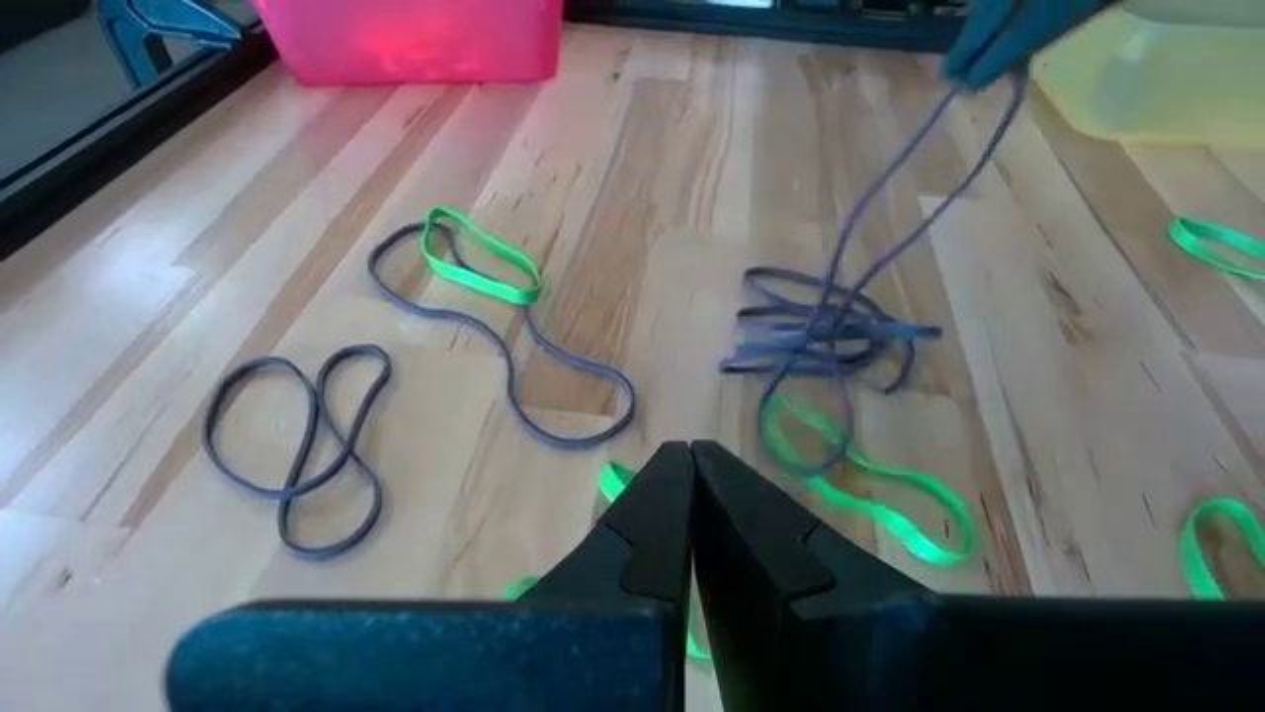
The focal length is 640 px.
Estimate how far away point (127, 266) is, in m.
0.273
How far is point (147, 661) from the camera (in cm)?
16.4
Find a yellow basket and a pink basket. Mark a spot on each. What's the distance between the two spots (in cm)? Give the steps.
Yellow basket: at (1149, 78), depth ≈ 34.9 cm
Pink basket: at (348, 40), depth ≈ 37.8 cm
Offset in the image plane ≈ 45.5 cm
Depth offset = 37.8 − 34.9 = 2.9 cm
Distance = √(offset in the image plane² + depth offset²) = √(45.5² + 2.9²) = 45.6 cm
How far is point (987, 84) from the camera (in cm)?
17.9
